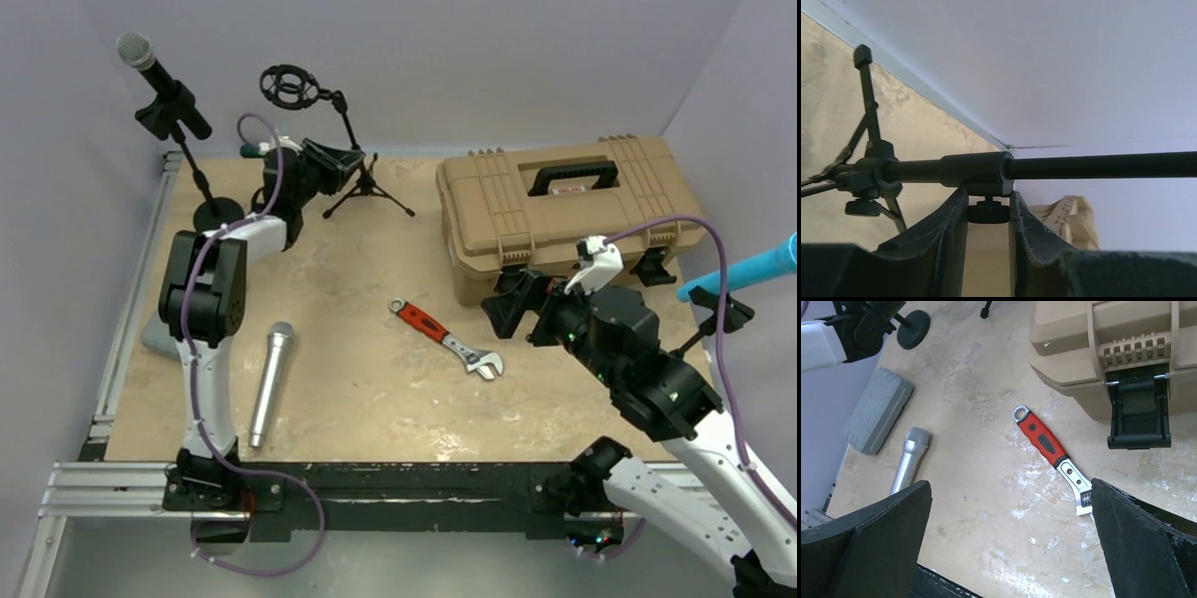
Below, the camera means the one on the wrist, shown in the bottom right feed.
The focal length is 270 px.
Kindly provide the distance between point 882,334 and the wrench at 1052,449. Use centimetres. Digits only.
32.3

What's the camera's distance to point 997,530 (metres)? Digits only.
0.437

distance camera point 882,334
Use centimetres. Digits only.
43.3

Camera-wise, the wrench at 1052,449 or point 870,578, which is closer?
point 870,578

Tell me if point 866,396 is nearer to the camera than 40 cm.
Nope.

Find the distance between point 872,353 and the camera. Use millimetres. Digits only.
435

